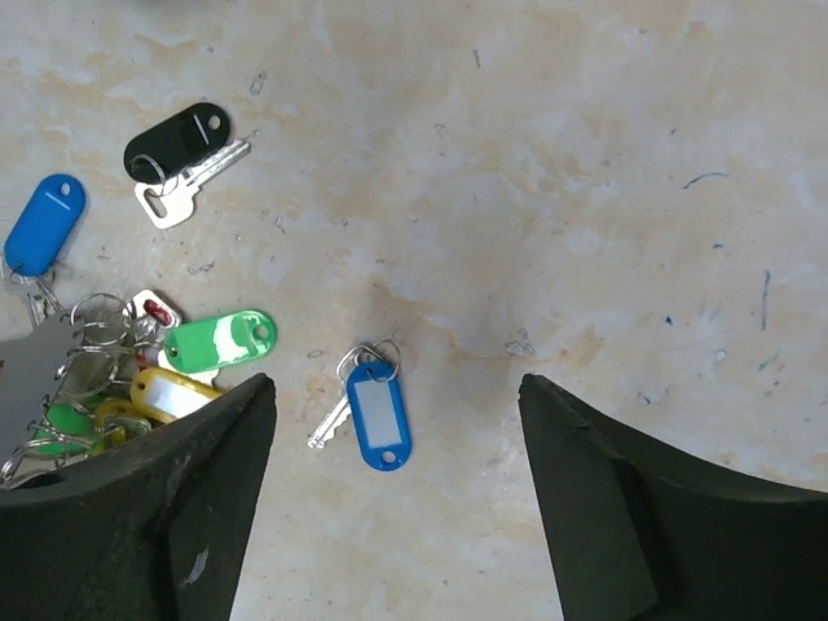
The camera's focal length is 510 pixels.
The gripper is over the blue-tagged key at pixel <39, 236> and must go to the black-tagged key at pixel <197, 132>. Which way across the image should it move, left or right?
Answer: right
If you stood in front of the camera facing into its lens, which hand would be on the side of the blue-tagged key at pixel <39, 236>: left or right?
Answer: right
Would the black-tagged key at pixel <197, 132> survive a crop that discards everything to the right of the gripper?
Answer: yes
In top-left-origin pixel coordinates, is the y of the blue-tagged key at pixel <39, 236> minus the y of the green key at pixel <239, 337> negative or positive?
Answer: negative
If this photo were printed on thin paper, held up to a light and viewed from the back, on which side would the green key at pixel <239, 337> be: left or right?
Answer: right
